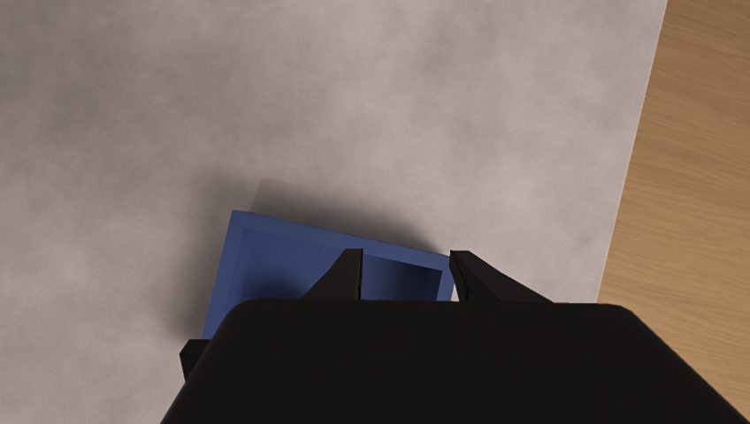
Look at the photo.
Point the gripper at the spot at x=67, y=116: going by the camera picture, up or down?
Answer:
Up.
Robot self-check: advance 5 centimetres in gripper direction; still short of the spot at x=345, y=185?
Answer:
Yes.
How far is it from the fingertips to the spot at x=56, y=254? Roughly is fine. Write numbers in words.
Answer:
Twenty centimetres.
